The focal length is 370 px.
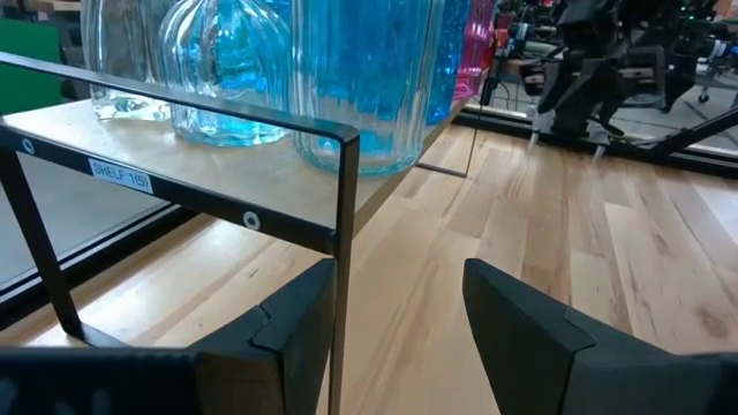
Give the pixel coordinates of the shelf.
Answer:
(386, 190)

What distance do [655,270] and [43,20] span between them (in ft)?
11.456

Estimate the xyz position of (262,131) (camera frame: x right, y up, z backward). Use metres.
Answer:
(-0.053, 0.038, -0.180)

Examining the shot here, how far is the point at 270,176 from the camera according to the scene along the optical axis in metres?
0.153

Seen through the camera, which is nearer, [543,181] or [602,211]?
[602,211]

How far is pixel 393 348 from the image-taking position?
26.0 centimetres

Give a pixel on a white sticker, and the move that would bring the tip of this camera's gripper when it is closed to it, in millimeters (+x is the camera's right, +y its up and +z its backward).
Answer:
(121,175), offset (-116, 34, -48)

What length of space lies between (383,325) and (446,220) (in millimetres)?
168

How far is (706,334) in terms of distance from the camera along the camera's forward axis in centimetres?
29.0

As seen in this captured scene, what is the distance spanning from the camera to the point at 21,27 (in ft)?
8.105

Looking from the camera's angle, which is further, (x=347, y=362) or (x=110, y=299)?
(x=110, y=299)

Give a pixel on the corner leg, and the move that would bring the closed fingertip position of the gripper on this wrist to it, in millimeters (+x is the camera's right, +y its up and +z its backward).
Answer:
(343,231), offset (-20, 12, -21)

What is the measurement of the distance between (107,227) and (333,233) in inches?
12.25

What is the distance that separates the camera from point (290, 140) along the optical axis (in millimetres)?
184

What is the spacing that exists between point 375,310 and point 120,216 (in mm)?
265

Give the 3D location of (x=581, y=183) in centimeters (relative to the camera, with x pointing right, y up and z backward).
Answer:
(29.3, 3.7, -51.7)

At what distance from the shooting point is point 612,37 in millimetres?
476

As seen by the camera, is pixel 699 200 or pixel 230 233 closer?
pixel 230 233

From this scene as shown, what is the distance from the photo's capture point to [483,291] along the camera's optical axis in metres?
0.091

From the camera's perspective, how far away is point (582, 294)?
32.0cm
